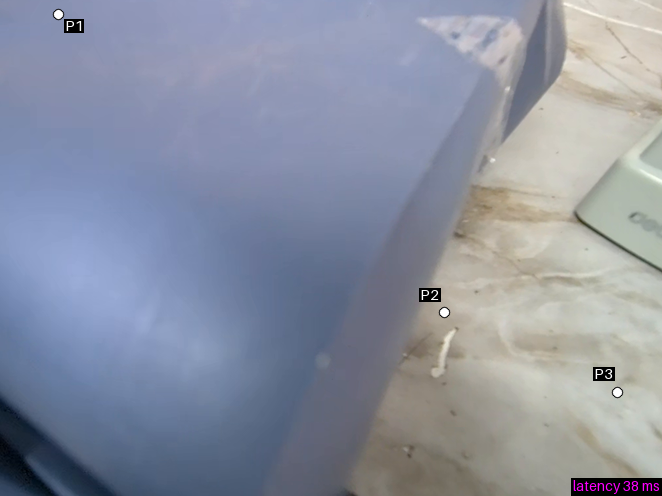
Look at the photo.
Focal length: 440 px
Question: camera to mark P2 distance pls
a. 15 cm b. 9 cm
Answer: a

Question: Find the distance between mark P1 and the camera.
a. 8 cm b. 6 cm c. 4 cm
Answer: a

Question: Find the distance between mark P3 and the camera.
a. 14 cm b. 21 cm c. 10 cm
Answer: a

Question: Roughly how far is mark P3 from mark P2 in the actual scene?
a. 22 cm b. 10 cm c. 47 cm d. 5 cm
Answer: d

